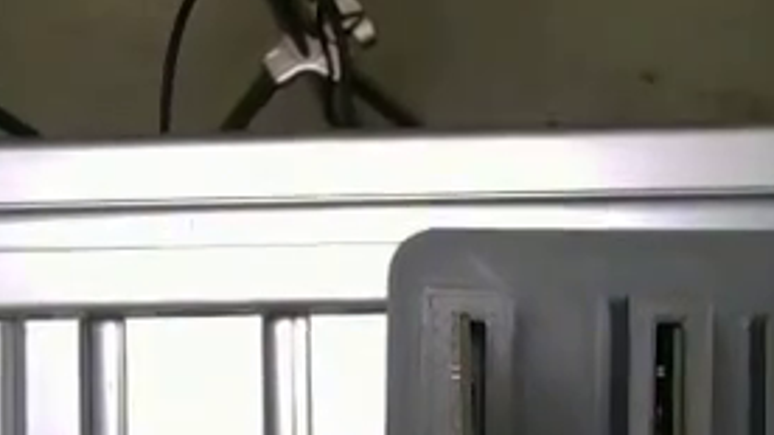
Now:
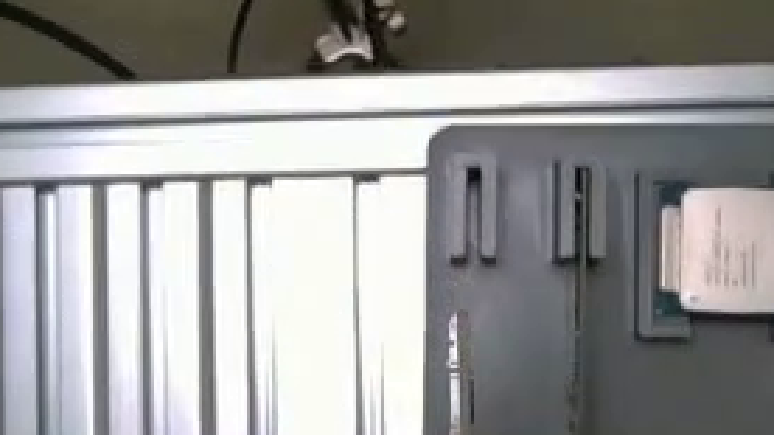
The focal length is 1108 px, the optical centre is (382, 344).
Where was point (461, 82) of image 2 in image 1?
[448, 153]
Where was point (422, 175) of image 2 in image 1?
[380, 312]
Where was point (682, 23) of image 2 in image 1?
[697, 33]
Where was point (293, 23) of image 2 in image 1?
[239, 35]
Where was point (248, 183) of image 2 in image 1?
[85, 322]
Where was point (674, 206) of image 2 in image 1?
out of view
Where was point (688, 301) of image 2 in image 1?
out of view
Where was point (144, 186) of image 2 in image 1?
out of view
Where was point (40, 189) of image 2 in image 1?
out of view
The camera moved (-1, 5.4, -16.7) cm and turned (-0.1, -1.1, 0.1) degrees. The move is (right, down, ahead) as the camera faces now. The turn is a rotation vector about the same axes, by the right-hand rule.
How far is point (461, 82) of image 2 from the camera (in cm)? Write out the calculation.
In image 1: (448, 153)
Lens distortion: small
With the camera's turn undone = (448, 153) rotated by (0.1, 1.1, -0.1) degrees = (469, 151)
Disparity in y = 151 − 82 = 69 px
Pixels from centre = 151 − 344 = -193 px
Depth = (focal length × move down − pixels from centre × move ahead) / disparity = (1108 × 5.4 − (-193) × (-16.7)) / 69 = (5983.2 − 3223.1) / 69 = 2760.1 / 69 = 40.0 cm
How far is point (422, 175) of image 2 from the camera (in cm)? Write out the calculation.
In image 1: (380, 312)
Lens distortion: small
With the camera's turn undone = (380, 312) rotated by (0.1, 1.1, -0.1) degrees = (401, 310)
Disparity in y = 310 − 175 = 135 px
Pixels from centre = 310 − 344 = -34 px
Depth = (focal length × move down − pixels from centre × move ahead) / disparity = (1108 × 5.4 − (-34) × (-16.7)) / 135 = (5983.2 − 567.8) / 135 = 5415.4 / 135 = 40.1 cm
